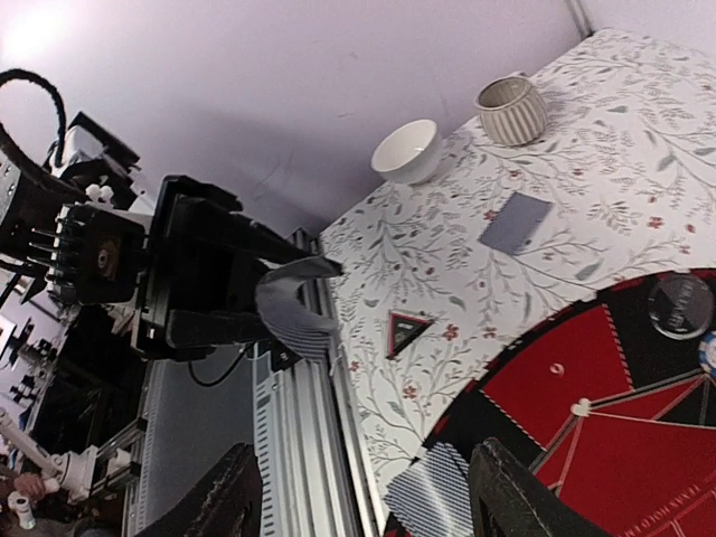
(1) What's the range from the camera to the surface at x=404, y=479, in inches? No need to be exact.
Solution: about 12 inches
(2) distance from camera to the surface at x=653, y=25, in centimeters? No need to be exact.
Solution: about 41 centimeters
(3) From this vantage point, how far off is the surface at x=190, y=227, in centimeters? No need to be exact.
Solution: about 18 centimeters
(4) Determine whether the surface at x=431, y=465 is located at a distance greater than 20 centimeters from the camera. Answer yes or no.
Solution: yes
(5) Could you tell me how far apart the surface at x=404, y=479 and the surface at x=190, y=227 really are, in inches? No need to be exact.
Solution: about 11 inches
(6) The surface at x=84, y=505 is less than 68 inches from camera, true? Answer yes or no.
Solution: yes
